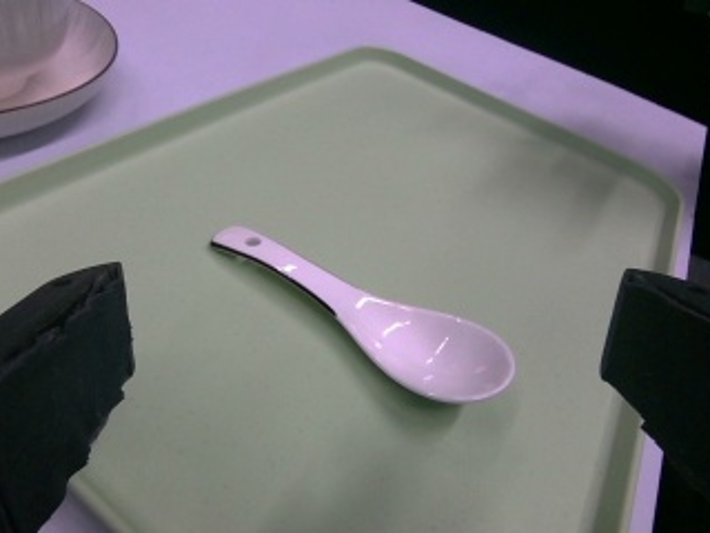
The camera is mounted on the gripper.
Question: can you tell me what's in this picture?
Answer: a glossy pale spoon lies on a green tray on a table, with dark gripper fingers at both sides and some dishware in the top left corner.

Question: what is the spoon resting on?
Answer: a green tray

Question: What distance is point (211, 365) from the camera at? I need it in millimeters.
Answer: 171 mm.

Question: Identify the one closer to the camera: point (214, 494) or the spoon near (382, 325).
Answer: Point (214, 494).

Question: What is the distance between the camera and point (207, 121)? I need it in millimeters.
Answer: 281 mm.

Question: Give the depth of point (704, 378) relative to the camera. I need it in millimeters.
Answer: 74 mm.

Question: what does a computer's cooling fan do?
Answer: it moves air through the computer to keep the parts from overheating.

